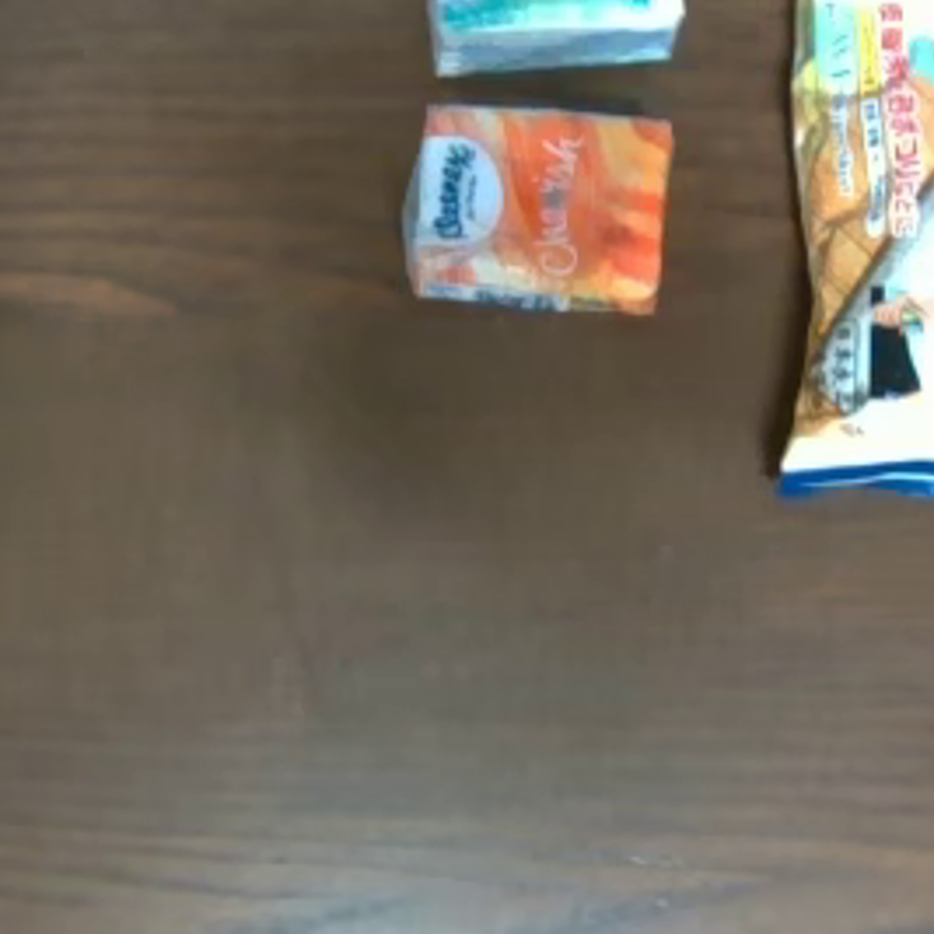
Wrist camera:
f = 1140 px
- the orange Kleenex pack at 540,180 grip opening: 7cm
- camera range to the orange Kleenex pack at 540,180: 33cm
